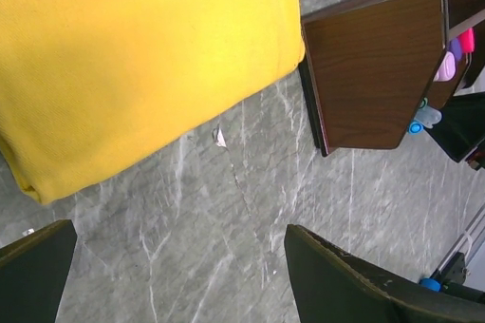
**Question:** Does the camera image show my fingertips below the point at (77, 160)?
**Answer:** yes

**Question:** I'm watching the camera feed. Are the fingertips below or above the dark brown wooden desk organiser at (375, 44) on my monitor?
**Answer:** below

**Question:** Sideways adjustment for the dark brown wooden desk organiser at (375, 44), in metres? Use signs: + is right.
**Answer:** +0.158

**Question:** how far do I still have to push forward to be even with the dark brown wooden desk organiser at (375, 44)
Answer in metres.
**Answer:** 0.213

